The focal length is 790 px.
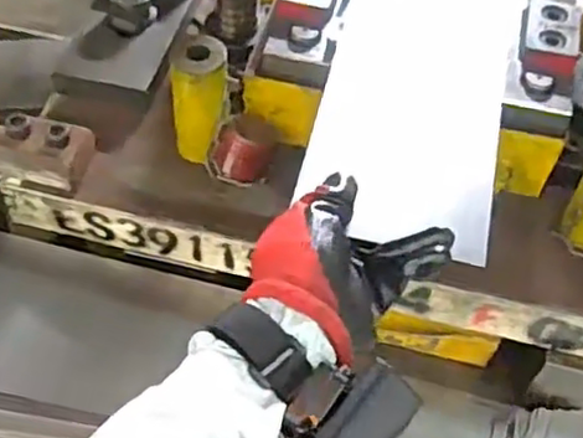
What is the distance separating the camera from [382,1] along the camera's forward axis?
0.613m

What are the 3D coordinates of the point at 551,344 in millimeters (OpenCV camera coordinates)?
(191, 92, 584)

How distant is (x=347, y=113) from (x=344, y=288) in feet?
0.529

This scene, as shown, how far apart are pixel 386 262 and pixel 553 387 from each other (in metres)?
0.228

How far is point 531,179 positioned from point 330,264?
24.5 cm

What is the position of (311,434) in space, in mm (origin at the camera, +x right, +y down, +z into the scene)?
(9, 96, 352)

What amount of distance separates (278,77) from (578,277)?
26.6 centimetres

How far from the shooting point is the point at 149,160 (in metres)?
0.634

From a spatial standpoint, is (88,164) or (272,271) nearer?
(272,271)

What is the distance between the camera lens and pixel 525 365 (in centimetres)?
65.9

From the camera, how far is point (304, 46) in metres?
0.572

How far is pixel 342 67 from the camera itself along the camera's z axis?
1.857 ft

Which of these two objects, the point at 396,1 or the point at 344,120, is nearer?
the point at 344,120

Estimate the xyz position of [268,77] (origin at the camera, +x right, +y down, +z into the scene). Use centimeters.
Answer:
(-1.7, -10.4, 58.1)

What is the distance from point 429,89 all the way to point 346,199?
0.437 feet

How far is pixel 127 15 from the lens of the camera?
0.661 metres

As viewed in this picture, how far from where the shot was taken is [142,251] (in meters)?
0.617

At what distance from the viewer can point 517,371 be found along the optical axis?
0.663m

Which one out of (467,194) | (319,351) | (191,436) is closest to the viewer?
(191,436)

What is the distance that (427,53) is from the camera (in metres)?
0.585

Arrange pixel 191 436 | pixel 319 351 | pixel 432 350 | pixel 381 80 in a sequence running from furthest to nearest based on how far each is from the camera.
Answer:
pixel 432 350
pixel 381 80
pixel 319 351
pixel 191 436

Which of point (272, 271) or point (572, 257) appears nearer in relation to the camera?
point (272, 271)

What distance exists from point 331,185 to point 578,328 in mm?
216
